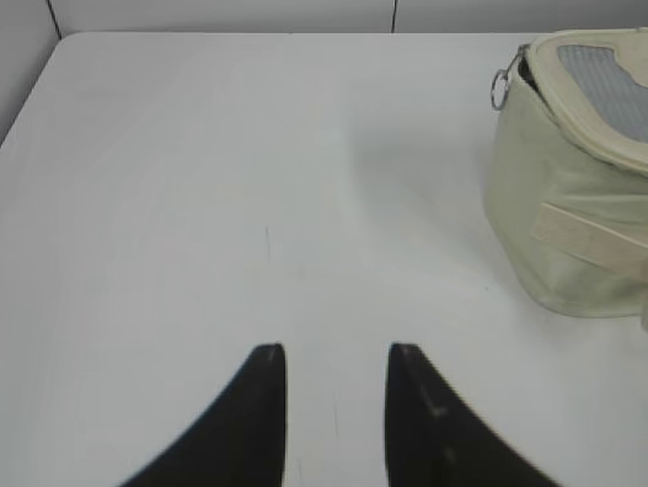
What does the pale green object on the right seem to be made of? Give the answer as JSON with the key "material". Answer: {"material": "fabric"}
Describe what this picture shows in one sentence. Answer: A pale green bag with a grey mesh panel on top sits at the right side of a white table, with two black gripper fingers at the bottom of the view.
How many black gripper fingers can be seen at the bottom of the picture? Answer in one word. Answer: Two
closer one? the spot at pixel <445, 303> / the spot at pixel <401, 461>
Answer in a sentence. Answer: Looking at the spot at pixel <445, 303> and the spot at pixel <401, 461>, what sits nearer the lens is the spot at pixel <401, 461>.
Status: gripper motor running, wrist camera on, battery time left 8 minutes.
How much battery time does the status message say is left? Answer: The status message says 8 minutes of battery time are left.
